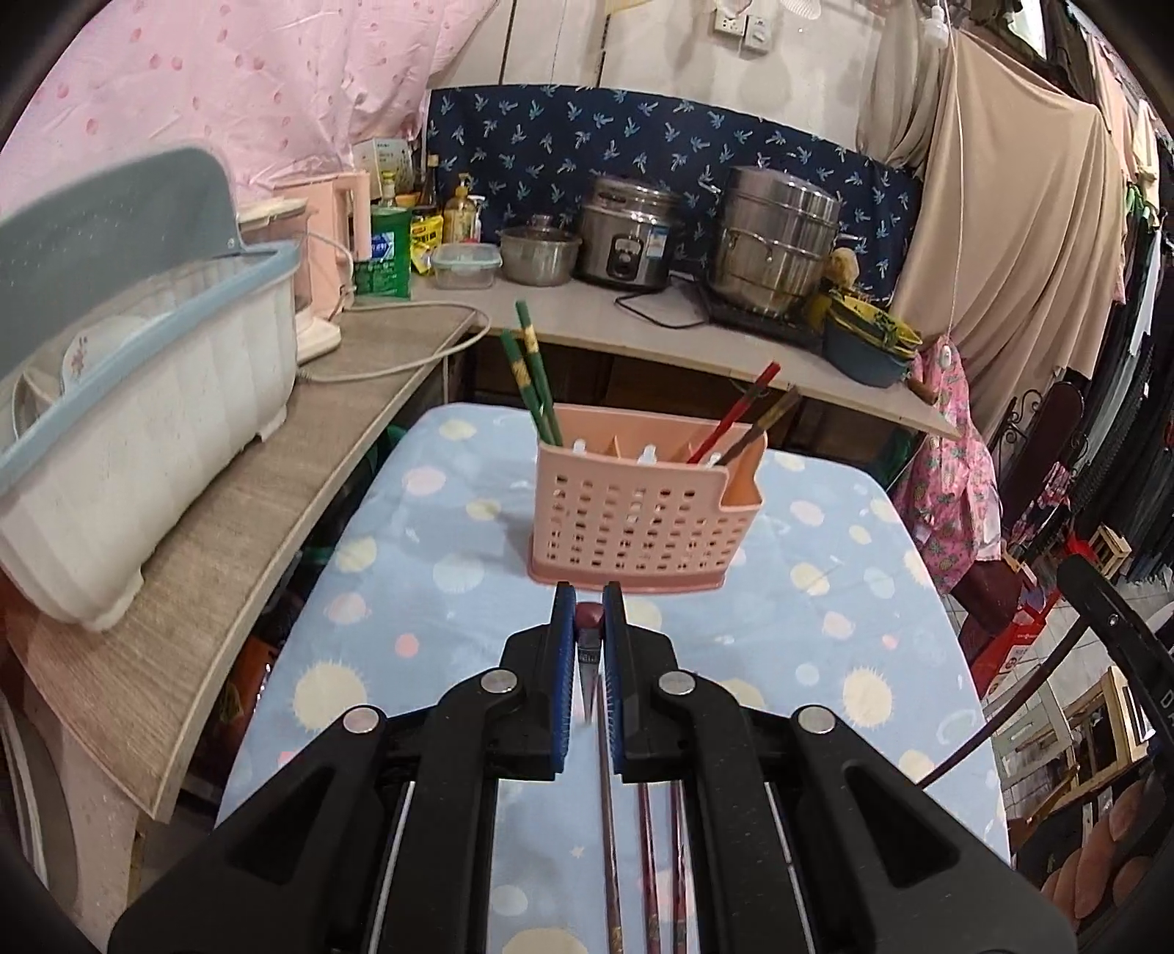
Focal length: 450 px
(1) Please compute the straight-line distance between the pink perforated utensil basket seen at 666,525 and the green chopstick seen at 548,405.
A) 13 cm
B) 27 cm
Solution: A
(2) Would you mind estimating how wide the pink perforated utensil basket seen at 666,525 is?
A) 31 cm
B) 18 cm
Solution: B
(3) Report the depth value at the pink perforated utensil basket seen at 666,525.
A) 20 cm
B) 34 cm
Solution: B
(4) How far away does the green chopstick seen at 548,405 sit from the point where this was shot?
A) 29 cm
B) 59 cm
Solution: A
